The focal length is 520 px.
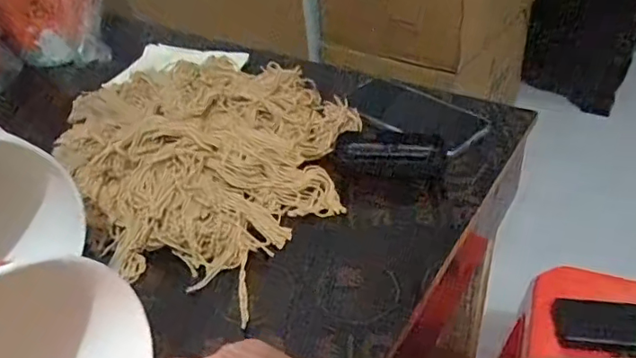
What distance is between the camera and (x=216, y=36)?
81.3 cm

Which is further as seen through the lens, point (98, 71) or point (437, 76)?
point (437, 76)

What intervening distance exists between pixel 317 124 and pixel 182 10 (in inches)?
15.16

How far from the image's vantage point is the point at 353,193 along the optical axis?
48.8cm

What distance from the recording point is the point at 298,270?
42.8 cm

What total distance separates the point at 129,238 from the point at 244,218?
0.348ft

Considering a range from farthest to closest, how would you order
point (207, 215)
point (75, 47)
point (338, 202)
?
point (75, 47) > point (338, 202) > point (207, 215)

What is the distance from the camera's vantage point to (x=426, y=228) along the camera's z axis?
0.46 m

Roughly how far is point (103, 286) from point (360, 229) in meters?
0.23

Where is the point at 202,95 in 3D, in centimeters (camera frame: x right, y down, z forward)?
(-11.6, -8.3, 51.6)

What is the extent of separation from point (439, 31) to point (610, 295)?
0.48 m

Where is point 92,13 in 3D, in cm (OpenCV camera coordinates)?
(-30.6, -22.4, 69.9)

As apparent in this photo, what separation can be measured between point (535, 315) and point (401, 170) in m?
0.41

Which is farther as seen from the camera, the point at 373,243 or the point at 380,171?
the point at 380,171

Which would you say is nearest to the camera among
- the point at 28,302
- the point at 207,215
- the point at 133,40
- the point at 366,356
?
the point at 28,302

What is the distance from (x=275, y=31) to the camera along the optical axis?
772mm

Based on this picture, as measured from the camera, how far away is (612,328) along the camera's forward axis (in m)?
0.74

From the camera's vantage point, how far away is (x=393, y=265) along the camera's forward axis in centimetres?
42.7

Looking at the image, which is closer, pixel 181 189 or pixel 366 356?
pixel 366 356

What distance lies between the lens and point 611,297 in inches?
30.85

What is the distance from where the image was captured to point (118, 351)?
1.012 ft

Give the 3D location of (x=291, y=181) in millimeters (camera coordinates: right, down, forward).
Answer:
(-25, 2, 484)

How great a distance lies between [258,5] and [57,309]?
55.9 cm
